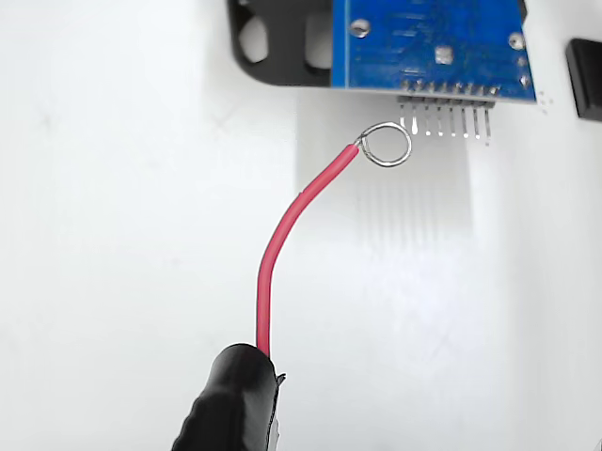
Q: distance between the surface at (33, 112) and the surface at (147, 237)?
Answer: 11.3 cm
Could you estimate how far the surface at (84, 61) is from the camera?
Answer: 35.2 cm
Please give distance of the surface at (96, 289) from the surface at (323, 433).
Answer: 12.9 cm
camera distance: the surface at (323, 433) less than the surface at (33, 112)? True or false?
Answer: True
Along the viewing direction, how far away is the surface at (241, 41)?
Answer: 35.6 cm
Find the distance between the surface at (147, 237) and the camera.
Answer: 31.2 cm
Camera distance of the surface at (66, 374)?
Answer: 28.5 cm
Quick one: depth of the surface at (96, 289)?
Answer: 30.1 cm
